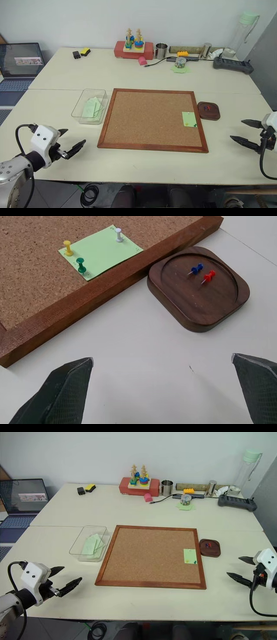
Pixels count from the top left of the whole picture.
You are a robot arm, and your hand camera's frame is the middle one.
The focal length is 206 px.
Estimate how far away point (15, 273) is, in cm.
18.5
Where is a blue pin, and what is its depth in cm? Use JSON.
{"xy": [194, 270], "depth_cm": 21.2}
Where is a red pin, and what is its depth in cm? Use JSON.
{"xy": [208, 276], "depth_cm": 21.1}
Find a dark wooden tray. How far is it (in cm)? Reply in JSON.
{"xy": [188, 311], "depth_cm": 19.1}
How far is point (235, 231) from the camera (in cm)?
28.2
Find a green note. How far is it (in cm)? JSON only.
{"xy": [100, 251], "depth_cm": 21.1}
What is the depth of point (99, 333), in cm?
18.3
